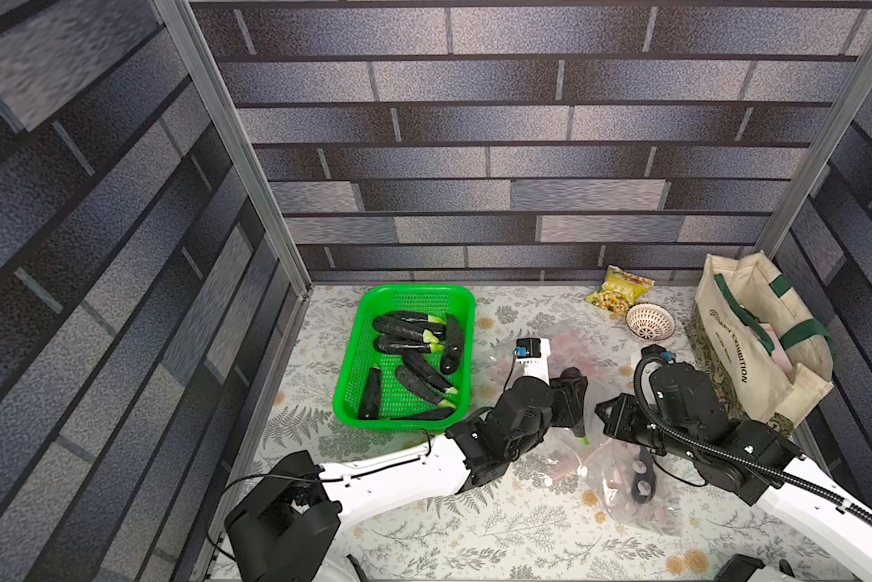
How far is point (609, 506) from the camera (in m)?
0.783
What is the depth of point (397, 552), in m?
0.819
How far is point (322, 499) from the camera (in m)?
0.462
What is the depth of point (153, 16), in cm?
74.2
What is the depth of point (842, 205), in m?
0.920
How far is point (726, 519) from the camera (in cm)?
85.5
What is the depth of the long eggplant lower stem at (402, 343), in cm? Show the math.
Endpoints: (375, 343), (429, 343)
Real size ≈ 12.4 cm
Size in pixels = 429 - 375 = 54 px
Focal length ≈ 460 px
Distance = focal length * real size / size in pixels = 460 * 12.4 / 54 = 105.6 cm
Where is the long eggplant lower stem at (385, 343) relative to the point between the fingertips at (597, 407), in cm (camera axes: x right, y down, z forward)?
-42.3, -9.5, 30.2
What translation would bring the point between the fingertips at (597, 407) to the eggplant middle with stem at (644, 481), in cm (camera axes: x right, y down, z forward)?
10.3, 14.9, 8.7
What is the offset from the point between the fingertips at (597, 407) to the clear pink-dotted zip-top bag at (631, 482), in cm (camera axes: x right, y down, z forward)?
8.1, 15.3, 9.3
